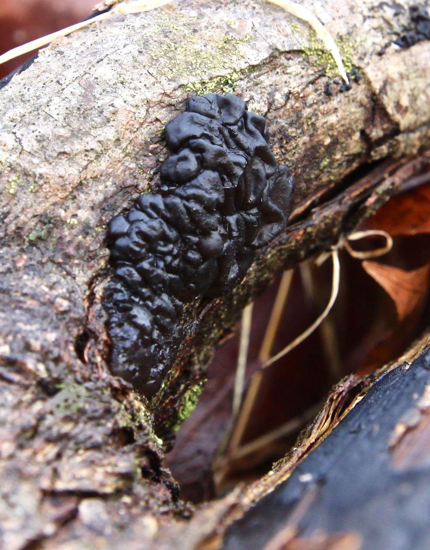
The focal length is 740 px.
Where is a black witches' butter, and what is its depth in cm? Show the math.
Position in the image: (191, 232)
Opposite edges: (121, 375), (251, 113)
Apparent size = √((251 − 121)² + (375 − 113)²) = 292 px
Physical size ≈ 4.9 cm
Distance from the camera = focal length × physical size / apparent size = 740 × 4.9 / 292 = 12.4 cm
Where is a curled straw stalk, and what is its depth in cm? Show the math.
Position in the image: (268, 344)
Opposite edges: (217, 476), (356, 232)
Apparent size = √((356 − 217)² + (476 − 232)²) = 281 px
Physical size ≈ 7.5 cm
Distance from the camera = focal length × physical size / apparent size = 740 × 7.5 / 281 = 19.8 cm
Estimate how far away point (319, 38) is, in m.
0.141
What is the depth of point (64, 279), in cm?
11.7
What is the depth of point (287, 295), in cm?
20.6
